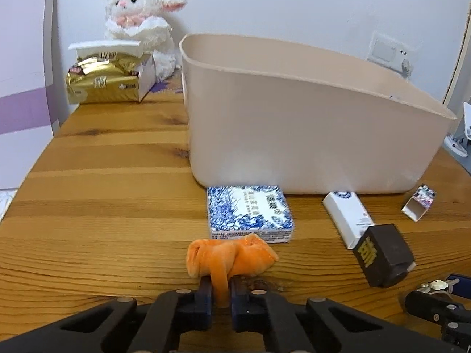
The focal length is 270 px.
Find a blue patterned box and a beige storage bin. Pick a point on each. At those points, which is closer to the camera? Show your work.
Blue patterned box: pixel (238, 211), depth ~ 20.3 cm
Beige storage bin: pixel (303, 119), depth ~ 18.1 cm
Compare the depths: 18.1 < 20.3
Answer: beige storage bin
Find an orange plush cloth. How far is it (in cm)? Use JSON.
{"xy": [222, 260], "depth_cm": 13.6}
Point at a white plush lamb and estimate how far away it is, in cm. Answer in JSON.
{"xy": [137, 1], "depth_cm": 36.1}
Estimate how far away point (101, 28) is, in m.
0.46
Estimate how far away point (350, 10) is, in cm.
47.2
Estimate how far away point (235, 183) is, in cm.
22.8
